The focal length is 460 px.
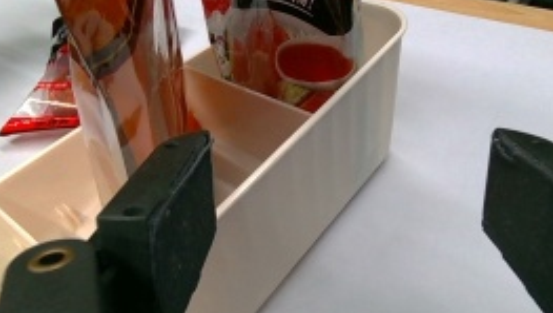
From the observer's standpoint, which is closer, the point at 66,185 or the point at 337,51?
the point at 337,51

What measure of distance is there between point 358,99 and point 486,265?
10.6cm

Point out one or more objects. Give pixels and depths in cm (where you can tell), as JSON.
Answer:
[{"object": "large orange snack bag", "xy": [112, 3]}, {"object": "cream divided bin", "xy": [308, 160], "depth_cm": 19.4}]

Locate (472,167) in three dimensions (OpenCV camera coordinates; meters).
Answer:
(0.119, 0.006, 0.270)

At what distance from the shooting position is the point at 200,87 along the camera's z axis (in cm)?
28.1

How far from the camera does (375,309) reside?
21.8cm

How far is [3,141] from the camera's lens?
35.7 centimetres

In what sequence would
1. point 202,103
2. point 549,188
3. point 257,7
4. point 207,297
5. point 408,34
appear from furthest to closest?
point 408,34, point 202,103, point 257,7, point 207,297, point 549,188

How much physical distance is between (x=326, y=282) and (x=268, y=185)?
82 millimetres

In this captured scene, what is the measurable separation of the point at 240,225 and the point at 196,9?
36.1 centimetres

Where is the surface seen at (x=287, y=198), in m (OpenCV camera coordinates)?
(0.005, 0.017, 0.194)

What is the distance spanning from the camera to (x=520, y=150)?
8.4 cm

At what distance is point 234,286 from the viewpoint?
190 mm

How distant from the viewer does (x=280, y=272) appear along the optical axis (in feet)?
0.73

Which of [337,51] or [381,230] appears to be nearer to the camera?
[337,51]

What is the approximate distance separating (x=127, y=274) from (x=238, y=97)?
0.20 m

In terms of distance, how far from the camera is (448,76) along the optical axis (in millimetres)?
335

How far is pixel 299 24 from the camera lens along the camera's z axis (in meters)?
0.21
